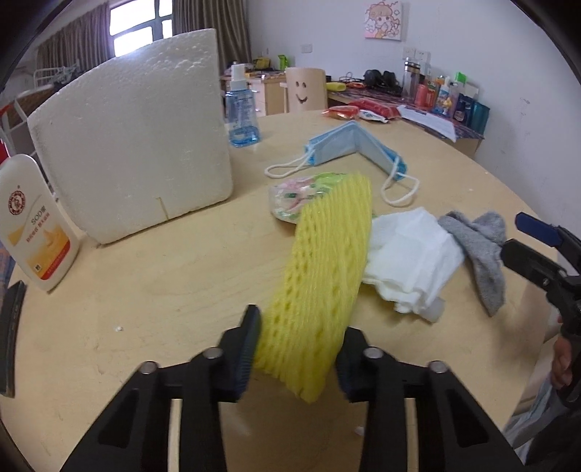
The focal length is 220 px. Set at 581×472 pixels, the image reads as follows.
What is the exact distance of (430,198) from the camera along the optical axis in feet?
0.729

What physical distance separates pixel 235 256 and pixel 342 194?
90mm

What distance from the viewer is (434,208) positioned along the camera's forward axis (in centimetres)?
20.8

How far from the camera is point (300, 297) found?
0.114 m

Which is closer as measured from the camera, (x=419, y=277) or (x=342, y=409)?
(x=342, y=409)

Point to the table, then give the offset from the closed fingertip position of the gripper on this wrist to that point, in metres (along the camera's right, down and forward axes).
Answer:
[182,276], offset (-0.082, -0.017, 0.021)

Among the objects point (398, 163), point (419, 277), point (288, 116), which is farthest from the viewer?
point (288, 116)

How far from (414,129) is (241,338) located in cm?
57.2

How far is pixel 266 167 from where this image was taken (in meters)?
0.257

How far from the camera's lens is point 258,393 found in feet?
0.334

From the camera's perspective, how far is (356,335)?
0.303 feet

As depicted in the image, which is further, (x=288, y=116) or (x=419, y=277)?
(x=288, y=116)

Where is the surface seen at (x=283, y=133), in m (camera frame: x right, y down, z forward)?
(-0.015, -0.202, 0.341)

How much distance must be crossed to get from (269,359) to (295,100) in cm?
113.8

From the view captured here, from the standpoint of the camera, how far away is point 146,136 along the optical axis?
12.7 cm

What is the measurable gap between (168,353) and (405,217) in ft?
0.697

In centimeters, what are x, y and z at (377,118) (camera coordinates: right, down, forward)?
(19.3, -30.3, 41.3)

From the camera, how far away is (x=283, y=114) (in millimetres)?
428
